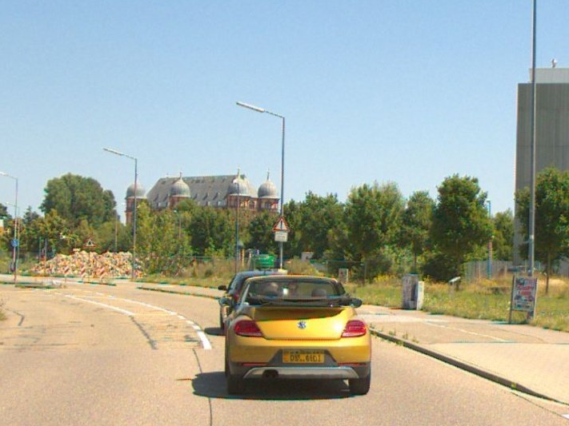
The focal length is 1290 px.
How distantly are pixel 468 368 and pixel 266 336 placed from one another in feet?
19.5

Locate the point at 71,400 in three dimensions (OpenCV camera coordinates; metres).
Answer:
(-2.56, 2.16, 15.77)

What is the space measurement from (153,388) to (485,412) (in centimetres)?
488

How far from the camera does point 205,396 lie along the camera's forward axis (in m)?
15.6

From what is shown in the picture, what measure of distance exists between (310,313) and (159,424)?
9.52ft

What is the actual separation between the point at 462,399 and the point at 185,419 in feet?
12.6

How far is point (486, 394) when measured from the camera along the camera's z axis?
16.3 metres

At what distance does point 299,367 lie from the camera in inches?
587

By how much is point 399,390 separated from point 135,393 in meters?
3.39

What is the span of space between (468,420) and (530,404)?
1.91 meters

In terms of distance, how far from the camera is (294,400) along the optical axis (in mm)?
15427

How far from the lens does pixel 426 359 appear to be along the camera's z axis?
2210cm

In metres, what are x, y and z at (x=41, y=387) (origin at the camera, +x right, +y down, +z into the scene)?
(-3.24, 2.22, 17.49)

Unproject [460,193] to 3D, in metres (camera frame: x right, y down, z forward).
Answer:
(10.75, -1.19, 78.49)

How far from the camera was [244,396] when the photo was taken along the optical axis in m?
15.5

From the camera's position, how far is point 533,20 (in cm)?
3387

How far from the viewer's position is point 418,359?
22167 mm

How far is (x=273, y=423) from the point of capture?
14.8 metres
